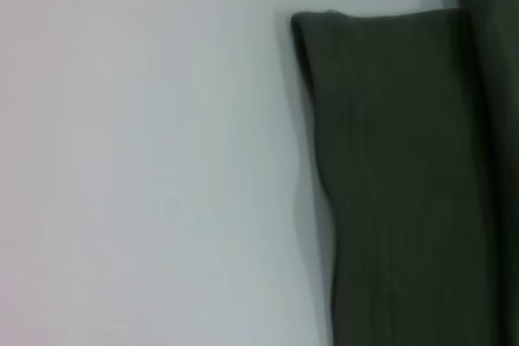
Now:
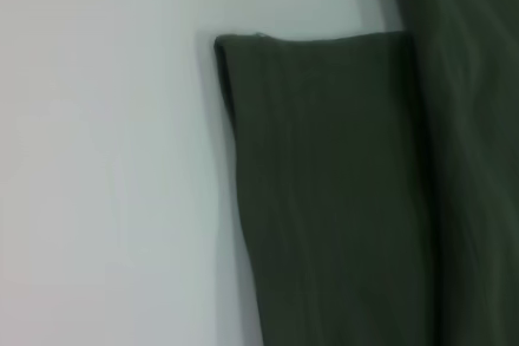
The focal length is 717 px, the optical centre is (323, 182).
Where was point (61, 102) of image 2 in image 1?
[163, 69]
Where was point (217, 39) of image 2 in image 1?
[294, 16]
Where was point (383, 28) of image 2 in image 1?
[441, 6]
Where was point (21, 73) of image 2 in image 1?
[130, 44]
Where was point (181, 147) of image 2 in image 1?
[264, 109]
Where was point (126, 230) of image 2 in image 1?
[221, 180]
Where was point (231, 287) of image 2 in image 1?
[311, 233]
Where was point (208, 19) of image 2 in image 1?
out of view
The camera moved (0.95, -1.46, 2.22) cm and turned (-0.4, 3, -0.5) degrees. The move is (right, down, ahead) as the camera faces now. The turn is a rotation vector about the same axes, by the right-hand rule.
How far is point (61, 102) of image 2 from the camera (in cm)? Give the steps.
Match in image 1: (163, 69)
Lens distortion: small
With the camera's turn undone = (163, 69) rotated by (0.4, -3, 0.5) degrees = (124, 61)
Shift in x = 124 - 61 = 63 px
Pixels from centre = 124 - 323 = -199 px
Depth = (focal length * move right - pixels from centre * move ahead) / shift = (717 * 0.95 - (-199) * 2.22) / 63 = (681.15 - (-441.78)) / 63 = 1122.93 / 63 = 17.8 cm
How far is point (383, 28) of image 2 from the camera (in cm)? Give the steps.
Match in image 1: (441, 6)
Lens distortion: small
With the camera's turn undone = (441, 6) rotated by (0.4, -3, 0.5) degrees = (404, 3)
Shift in y = 3 - 28 = -25 px
Pixels from centre = 3 - 182 = -179 px
Depth = (focal length * move down - pixels from centre * move ahead) / shift = (717 * (-1.46) - (-179) * 2.22) / (-25) = (-1046.82 - (-397.38)) / (-25) = -649.44 / (-25) = 26.0 cm
